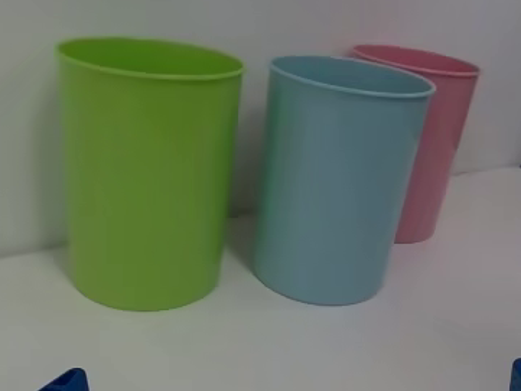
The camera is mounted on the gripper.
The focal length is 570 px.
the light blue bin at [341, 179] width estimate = 13.5 cm
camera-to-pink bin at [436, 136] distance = 63.3 cm
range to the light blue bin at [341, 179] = 49.4 cm
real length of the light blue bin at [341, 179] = 25.7 cm
